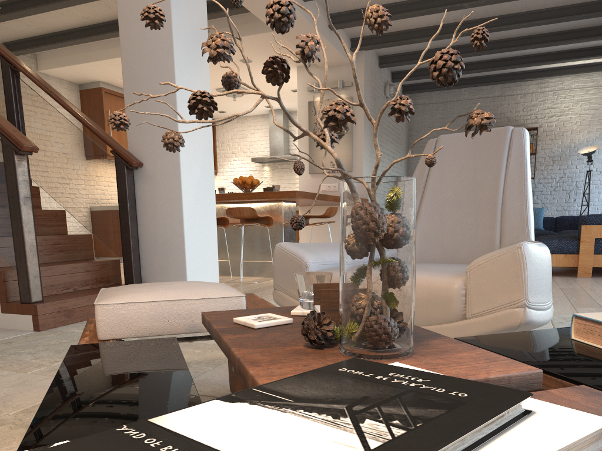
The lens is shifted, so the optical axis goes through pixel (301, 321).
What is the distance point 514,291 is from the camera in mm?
1493

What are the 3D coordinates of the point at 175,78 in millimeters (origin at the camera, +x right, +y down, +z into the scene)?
(-851, -1646, 3475)

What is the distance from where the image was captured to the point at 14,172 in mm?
2851

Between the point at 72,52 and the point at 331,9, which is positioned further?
the point at 72,52

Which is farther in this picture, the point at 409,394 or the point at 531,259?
the point at 531,259

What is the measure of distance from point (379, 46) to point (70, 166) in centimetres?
476

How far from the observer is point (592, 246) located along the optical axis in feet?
17.0

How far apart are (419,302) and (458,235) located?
28.8 inches

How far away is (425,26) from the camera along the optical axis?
654 cm

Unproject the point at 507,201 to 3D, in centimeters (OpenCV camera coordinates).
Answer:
(86, -50, 213)

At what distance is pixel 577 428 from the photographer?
38 centimetres

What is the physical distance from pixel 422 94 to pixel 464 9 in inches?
156

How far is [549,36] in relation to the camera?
686 centimetres

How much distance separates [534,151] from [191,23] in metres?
7.39

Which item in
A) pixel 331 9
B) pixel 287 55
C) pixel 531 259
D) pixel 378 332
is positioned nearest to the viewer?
pixel 378 332

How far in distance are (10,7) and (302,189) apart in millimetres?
4074

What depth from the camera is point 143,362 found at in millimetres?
1074

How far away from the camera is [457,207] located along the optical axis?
89.4 inches

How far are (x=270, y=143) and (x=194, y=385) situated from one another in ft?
33.0

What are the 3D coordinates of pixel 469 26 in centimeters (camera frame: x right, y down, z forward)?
(210, -369, 640)

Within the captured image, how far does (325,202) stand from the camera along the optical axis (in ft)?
21.2

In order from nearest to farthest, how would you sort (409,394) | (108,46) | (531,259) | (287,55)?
(409,394) → (287,55) → (531,259) → (108,46)

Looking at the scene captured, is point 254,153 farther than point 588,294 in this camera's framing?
Yes
